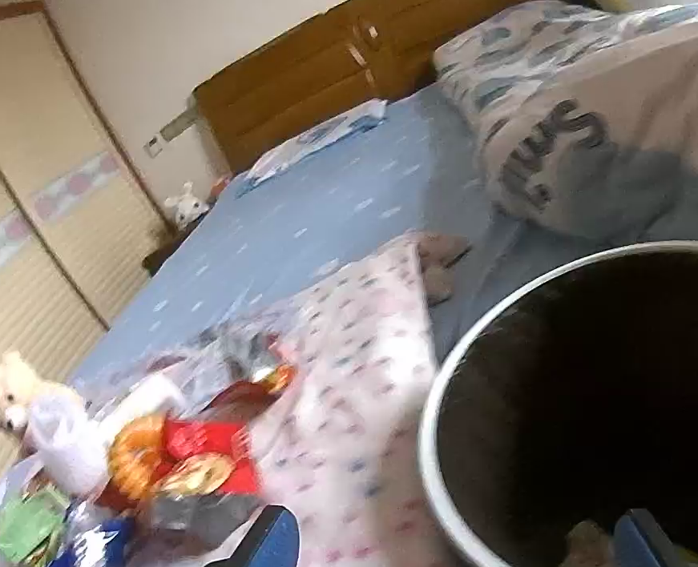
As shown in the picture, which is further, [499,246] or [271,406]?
[499,246]

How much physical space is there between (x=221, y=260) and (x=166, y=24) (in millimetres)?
1787

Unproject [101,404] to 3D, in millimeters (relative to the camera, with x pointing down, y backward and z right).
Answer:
(187, -778, -446)

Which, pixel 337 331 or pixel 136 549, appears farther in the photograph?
pixel 337 331

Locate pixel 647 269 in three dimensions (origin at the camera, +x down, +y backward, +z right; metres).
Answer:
(-0.014, -0.239, 0.163)

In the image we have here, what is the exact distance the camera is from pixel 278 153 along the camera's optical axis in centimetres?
219.0

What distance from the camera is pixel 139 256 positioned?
251.5 centimetres

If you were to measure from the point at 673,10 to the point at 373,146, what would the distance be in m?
0.953

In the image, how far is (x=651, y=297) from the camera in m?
0.242

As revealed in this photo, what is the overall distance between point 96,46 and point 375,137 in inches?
75.93

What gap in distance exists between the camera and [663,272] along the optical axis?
0.233 meters

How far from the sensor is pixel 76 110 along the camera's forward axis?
7.716 ft

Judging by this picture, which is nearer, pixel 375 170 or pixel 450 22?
pixel 375 170

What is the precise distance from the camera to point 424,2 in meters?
1.976

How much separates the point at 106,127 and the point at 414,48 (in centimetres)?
174.7

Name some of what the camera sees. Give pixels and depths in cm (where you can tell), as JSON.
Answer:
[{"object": "bin", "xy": [443, 471], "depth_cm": 19.5}, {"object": "plush toy", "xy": [13, 397]}]

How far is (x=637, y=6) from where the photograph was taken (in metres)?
1.251

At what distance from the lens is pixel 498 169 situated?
0.444m
